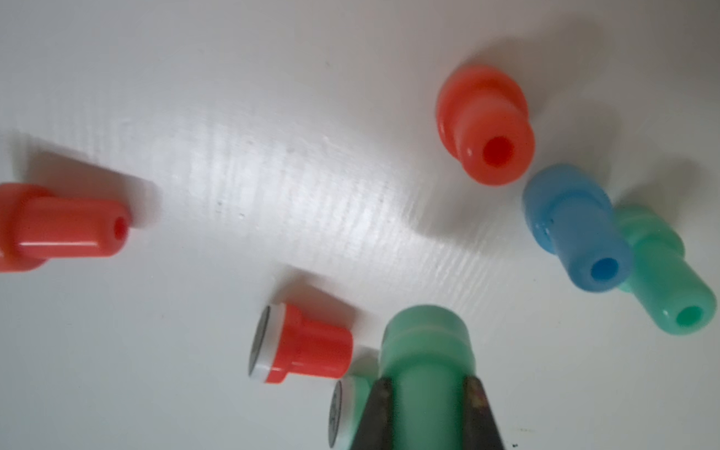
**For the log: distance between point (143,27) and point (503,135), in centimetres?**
10.6 cm.

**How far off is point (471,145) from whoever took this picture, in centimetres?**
8.7 cm.

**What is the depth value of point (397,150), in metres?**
0.124 m.

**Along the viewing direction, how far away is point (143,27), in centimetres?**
11.5 cm.

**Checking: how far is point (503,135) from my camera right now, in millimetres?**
85 mm.

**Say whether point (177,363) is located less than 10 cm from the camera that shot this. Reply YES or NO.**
NO.

